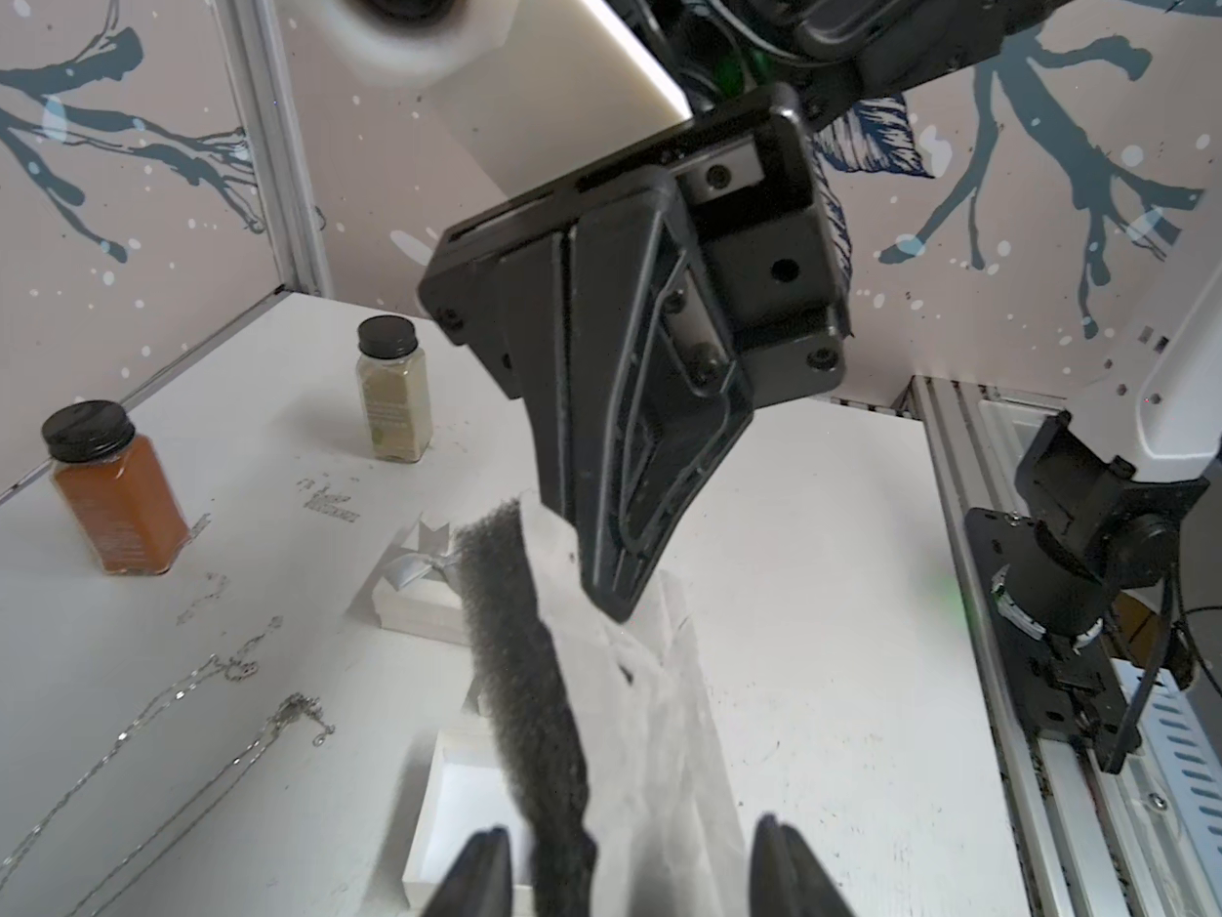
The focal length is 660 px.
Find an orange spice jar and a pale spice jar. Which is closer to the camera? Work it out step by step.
Orange spice jar: at (109, 478), depth ~ 39.3 cm
Pale spice jar: at (389, 367), depth ~ 49.7 cm
Compare the depths: 39.3 < 49.7
Answer: orange spice jar
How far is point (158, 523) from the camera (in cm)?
43.1
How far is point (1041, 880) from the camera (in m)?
0.353
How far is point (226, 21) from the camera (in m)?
0.637
